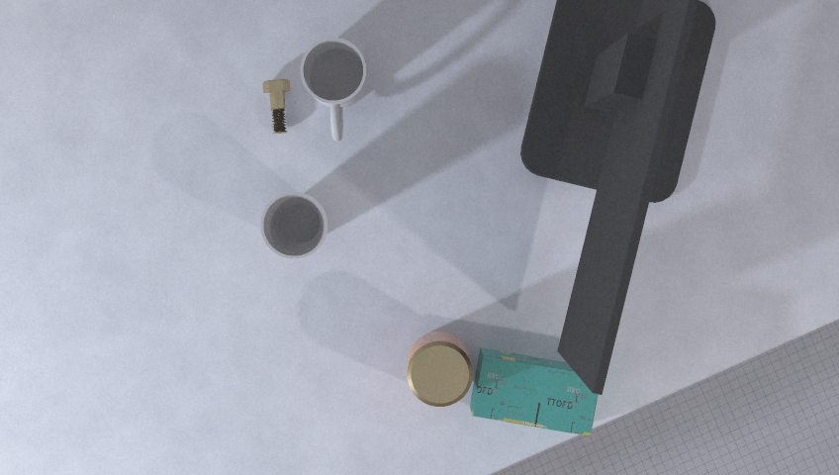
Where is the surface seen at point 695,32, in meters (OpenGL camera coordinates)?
(0.291, 0.217, -1.783)

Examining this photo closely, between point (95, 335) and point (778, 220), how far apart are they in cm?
73.9

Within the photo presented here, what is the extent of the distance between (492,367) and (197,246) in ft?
1.12

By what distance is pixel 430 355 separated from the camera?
1681 millimetres

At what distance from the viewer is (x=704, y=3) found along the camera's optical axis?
5.851 ft

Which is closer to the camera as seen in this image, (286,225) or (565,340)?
(565,340)

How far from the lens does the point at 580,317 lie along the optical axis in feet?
5.22

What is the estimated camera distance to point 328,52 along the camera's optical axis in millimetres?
1789

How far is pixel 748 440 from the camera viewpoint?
2.49 m

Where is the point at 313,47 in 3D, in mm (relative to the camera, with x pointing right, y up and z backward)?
(-106, 189, -1685)

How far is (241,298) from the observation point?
5.909 feet

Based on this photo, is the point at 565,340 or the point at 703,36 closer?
the point at 565,340

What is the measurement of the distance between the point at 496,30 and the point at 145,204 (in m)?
0.42

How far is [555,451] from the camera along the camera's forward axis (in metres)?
2.49

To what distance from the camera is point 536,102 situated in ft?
5.86

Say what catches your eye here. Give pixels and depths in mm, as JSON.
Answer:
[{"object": "monitor", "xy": [634, 145], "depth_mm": 1491}, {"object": "can", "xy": [439, 369], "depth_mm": 1681}]

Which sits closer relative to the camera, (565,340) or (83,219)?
(565,340)

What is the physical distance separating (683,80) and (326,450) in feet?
1.79
